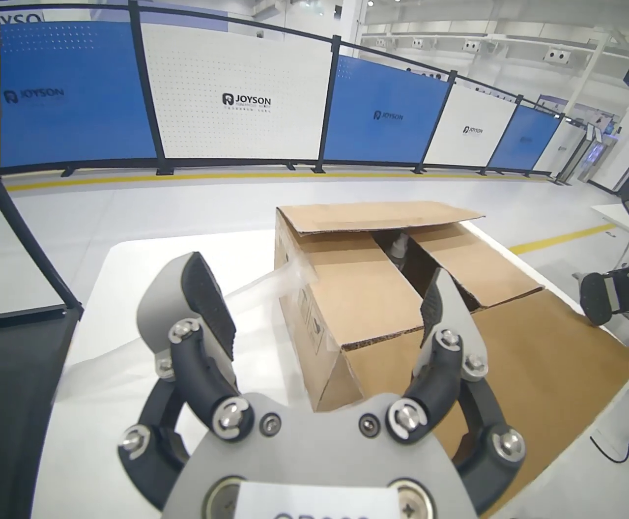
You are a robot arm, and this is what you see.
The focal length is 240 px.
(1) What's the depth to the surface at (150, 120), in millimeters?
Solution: 1805 mm
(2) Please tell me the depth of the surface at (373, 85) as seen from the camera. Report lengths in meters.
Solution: 2.257 m
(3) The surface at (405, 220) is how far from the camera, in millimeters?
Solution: 329 mm
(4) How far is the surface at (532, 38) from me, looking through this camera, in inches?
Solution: 146.3 in
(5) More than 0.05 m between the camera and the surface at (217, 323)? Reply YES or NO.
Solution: YES
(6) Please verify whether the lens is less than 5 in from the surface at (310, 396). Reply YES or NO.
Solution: NO
